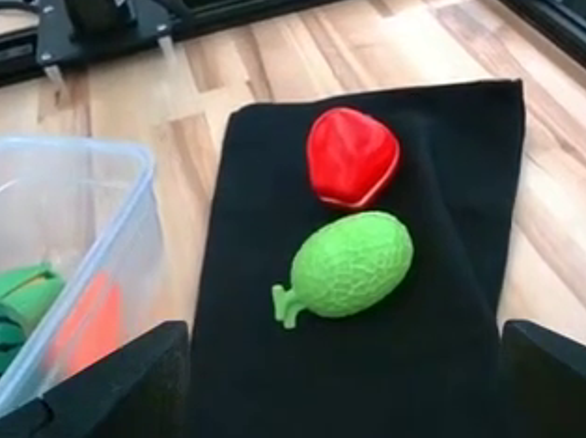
Exceeds 4.1 centimetres in width: the red strawberry-like fruit at <353, 151>?
yes
I want to know how far the red strawberry-like fruit at <353, 151> is from the camera. No need to be exact. Say it as you would aloud.
thirty-seven centimetres
